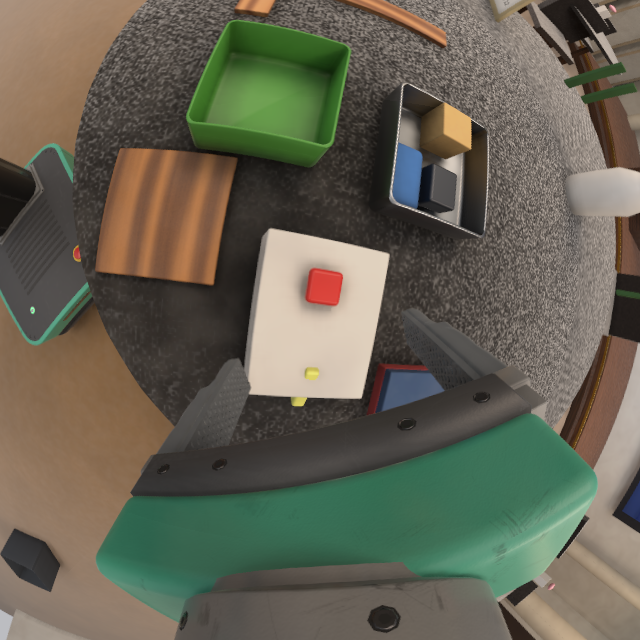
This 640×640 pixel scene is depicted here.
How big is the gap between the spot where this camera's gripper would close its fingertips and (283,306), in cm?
6.3

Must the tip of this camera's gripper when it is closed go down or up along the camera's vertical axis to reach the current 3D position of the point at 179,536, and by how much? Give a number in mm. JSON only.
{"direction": "down", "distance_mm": 25}

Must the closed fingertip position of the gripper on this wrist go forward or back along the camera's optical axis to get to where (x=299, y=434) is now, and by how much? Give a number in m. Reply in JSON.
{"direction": "back", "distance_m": 0.112}

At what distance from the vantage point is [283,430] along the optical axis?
31.5 centimetres

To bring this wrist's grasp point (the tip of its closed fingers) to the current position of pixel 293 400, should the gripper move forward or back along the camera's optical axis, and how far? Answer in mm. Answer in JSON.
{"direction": "forward", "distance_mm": 87}

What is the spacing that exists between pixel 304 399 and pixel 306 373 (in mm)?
43

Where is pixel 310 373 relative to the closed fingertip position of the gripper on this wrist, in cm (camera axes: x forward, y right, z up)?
(5.7, -1.0, -2.5)

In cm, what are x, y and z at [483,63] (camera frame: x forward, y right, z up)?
(30.3, 29.7, 46.6)

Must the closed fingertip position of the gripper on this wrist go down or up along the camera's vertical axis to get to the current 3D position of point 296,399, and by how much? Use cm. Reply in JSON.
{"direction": "down", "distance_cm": 5.6}

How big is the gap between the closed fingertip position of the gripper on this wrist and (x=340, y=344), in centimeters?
6.6

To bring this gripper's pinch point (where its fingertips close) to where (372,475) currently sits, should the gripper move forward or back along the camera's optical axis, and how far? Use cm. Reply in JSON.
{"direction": "back", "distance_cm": 13.3}

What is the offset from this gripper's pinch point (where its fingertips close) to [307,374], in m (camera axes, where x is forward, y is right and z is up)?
(0.057, -0.013, -0.026)

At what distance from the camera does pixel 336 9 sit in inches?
8.93

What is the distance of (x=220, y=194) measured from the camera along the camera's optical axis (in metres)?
0.243

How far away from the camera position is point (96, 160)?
0.201m

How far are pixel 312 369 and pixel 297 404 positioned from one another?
55 mm

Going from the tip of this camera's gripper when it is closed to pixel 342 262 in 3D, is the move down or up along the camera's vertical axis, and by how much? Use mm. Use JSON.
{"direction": "up", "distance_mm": 69}

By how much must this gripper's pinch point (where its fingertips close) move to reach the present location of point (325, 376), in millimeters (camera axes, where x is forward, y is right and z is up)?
(66, 3, -30)

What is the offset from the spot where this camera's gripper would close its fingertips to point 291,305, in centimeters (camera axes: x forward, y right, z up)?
(4.6, -2.5, 3.3)
